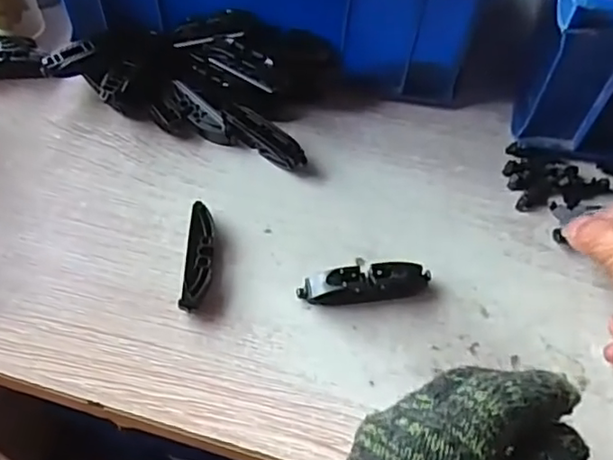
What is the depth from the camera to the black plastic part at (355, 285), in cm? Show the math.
Edge pixels: (296, 289), (431, 275)
True size across the line of sight ≈ 8.7 cm
Size in pixels = √((431 - 296)² + (289 - 275)²) = 136 px
Focal length ≈ 610 px
Distance from the camera = focal length · true size / size in pixels = 610 · 8.7 / 136 = 39.0 cm
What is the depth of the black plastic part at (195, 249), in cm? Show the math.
Edge pixels: (203, 203), (187, 311)
True size across the line of sight ≈ 7.2 cm
Size in pixels = √((203 - 187)² + (311 - 203)²) = 109 px
Distance from the camera = focal length · true size / size in pixels = 610 · 7.2 / 109 = 40.3 cm
